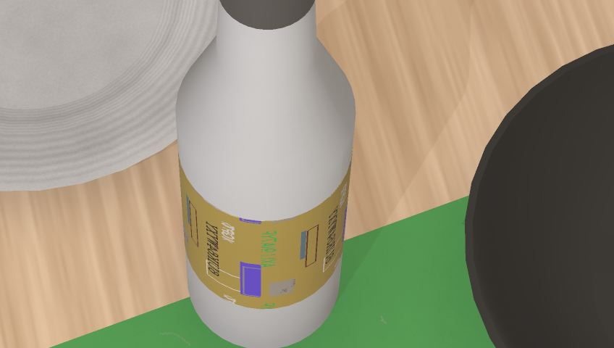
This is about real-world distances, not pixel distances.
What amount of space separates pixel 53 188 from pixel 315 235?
0.456 ft

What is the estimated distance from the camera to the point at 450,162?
808mm

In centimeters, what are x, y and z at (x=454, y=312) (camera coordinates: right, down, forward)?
(5.8, 5.4, 77.8)

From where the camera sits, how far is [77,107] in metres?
0.809

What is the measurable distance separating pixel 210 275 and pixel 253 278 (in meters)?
0.022

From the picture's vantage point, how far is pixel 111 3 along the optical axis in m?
0.834

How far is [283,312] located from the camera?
0.739m

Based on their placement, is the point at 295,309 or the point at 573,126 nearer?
the point at 295,309

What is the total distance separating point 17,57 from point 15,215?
7.1 centimetres

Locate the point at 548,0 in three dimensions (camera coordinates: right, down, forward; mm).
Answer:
(103, -74, 844)

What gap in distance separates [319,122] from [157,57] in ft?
0.647

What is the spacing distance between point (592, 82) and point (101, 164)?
19.7cm

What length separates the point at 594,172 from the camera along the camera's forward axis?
795 millimetres

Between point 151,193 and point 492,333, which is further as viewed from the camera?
point 151,193

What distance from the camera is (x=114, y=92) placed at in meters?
0.812

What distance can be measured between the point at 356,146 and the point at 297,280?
0.109 metres

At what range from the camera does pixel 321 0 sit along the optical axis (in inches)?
33.14

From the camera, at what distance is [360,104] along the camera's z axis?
0.819m

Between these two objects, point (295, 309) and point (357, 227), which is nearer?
point (295, 309)

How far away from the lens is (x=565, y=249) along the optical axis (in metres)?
0.785

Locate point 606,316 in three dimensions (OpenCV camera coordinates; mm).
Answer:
(117, 56, 774)
